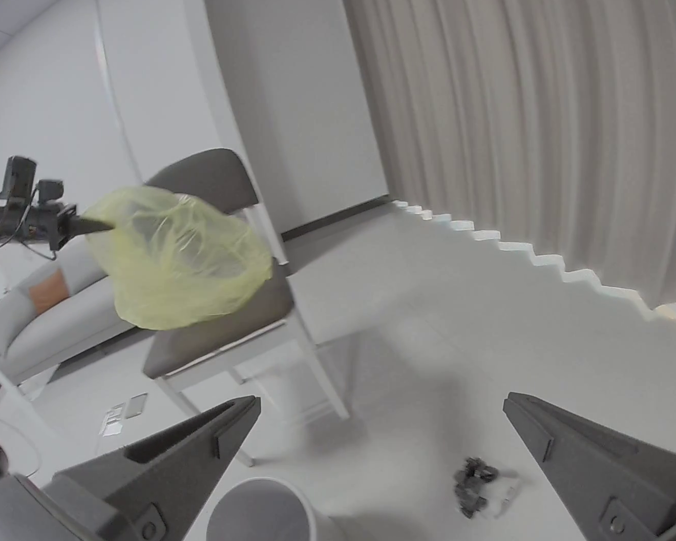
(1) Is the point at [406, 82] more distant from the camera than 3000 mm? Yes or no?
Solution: no
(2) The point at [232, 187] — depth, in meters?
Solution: 0.750 m
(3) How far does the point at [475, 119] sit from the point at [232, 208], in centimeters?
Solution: 122.6 cm
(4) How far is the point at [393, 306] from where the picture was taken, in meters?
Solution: 1.140 m
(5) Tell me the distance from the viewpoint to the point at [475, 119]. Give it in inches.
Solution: 44.5 in
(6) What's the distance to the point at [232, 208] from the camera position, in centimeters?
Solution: 77.0 cm
